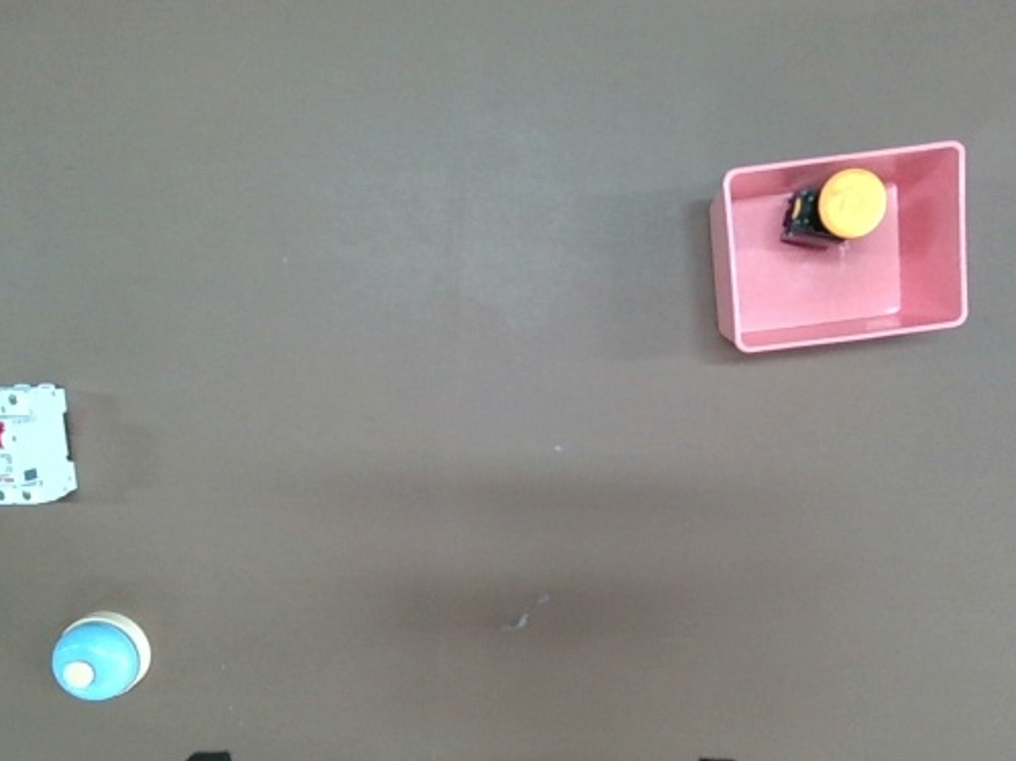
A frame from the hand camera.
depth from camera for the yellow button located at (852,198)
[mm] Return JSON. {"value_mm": 456}
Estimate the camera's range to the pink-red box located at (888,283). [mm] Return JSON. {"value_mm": 544}
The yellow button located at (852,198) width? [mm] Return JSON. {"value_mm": 40}
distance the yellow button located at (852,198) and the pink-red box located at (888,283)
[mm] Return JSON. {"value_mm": 111}
